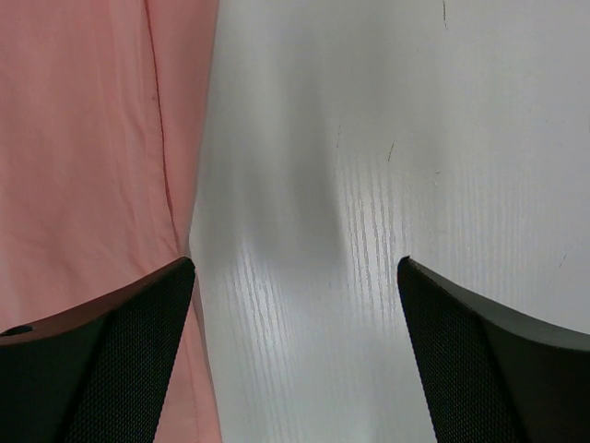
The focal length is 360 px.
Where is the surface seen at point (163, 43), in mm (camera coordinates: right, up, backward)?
(-77, 100, -203)

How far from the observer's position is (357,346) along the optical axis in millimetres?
242

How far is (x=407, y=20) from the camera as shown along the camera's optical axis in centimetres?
20.8

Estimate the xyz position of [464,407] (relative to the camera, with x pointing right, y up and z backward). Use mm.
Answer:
(43, -48, -92)

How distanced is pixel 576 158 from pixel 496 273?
0.282 feet

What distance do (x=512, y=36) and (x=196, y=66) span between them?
186mm

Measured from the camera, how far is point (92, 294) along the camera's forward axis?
22.1 centimetres

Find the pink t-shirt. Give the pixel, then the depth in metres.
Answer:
(83,139), 0.211 metres

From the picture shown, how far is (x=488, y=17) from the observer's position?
20.8cm

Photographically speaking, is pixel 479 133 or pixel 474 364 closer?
pixel 474 364

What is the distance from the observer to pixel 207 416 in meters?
0.240

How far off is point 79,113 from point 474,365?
23.1 centimetres

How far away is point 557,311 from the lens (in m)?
0.236

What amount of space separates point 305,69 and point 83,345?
0.607 feet

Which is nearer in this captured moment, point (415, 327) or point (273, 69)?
point (415, 327)

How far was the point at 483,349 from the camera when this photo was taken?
0.082 m

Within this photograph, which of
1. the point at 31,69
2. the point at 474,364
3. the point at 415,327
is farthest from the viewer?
the point at 31,69

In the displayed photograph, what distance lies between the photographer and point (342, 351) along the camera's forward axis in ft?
0.795
